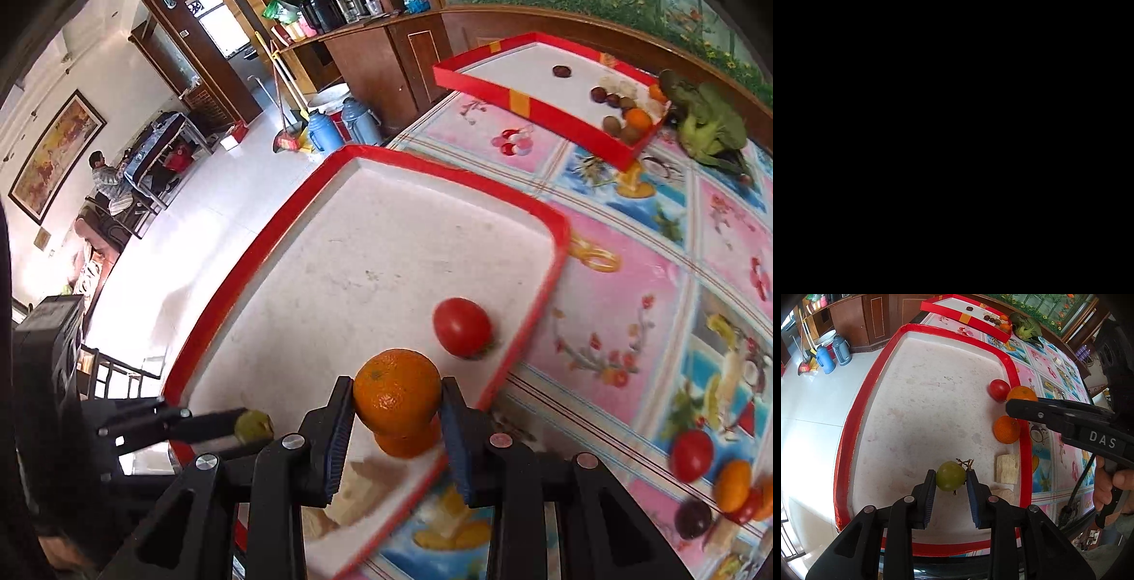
**Question:** Compared with the red tray at (x=1025, y=448), is the green fruit at (x=950, y=475) farther from the camera? Write 1 for yes and 0 for no.
**Answer:** 0

**Question:** Is the gap between the camera and the spot at (x=1027, y=502) smaller than 8 centimetres? Write 1 for yes and 0 for no.
**Answer:** 0

**Question:** Along the viewing direction, how far away is the spot at (x=984, y=418)? No need to be exact. Write numbers in words.
**Answer:** Seventeen centimetres

**Question:** Looking at this photo, what's the depth of the spot at (x=889, y=487)? No need to be exact. Write numbers in words.
**Answer:** Twelve centimetres

**Question:** Can you tell me which is farther away, the spot at (x=988, y=358) or the spot at (x=935, y=456)?
**Answer:** The spot at (x=988, y=358)

**Question:** depth of the spot at (x=951, y=323)
No need to be exact. Write numbers in words.
**Answer:** Twenty-five centimetres

